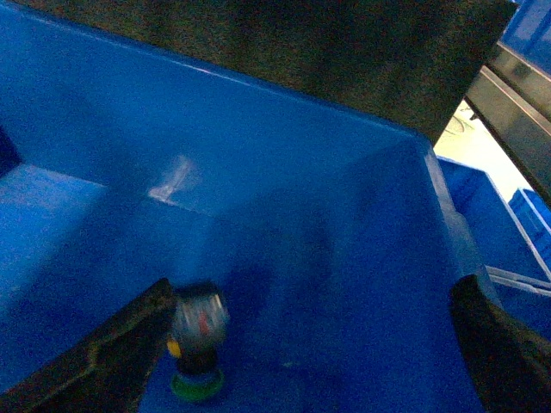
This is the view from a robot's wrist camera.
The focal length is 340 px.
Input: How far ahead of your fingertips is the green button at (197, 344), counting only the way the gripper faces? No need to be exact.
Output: about 8 centimetres
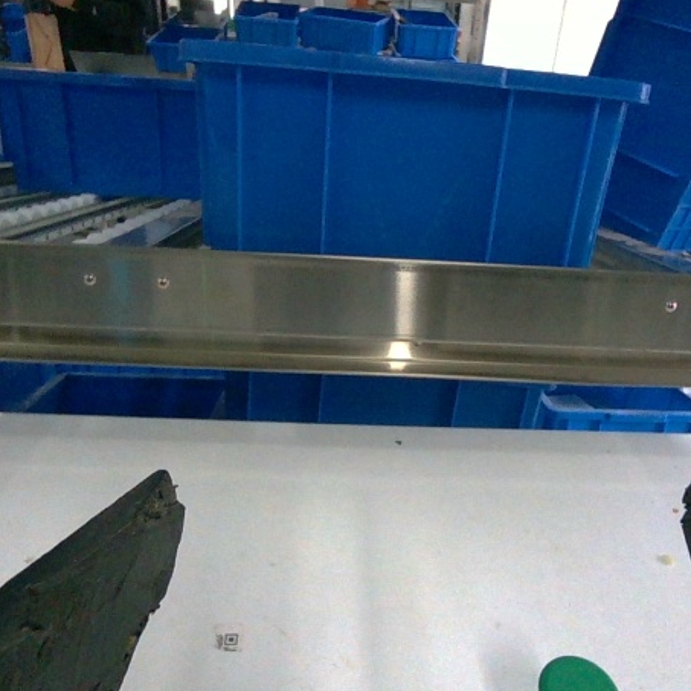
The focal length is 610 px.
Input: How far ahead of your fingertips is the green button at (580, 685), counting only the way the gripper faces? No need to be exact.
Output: about 10 centimetres
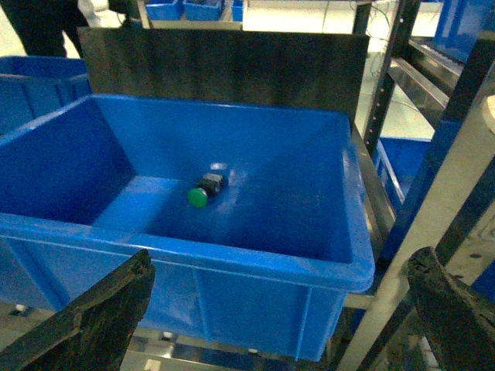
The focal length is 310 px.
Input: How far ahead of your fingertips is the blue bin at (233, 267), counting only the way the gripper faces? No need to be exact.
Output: about 10 centimetres
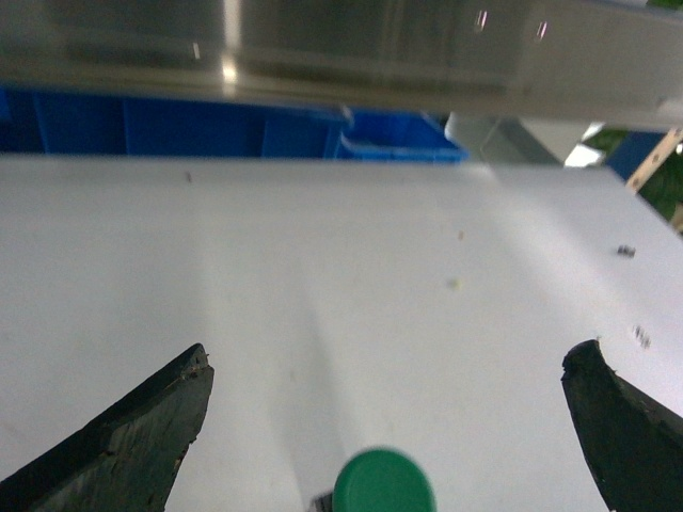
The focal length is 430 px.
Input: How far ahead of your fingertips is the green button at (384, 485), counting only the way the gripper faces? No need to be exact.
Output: about 2 centimetres
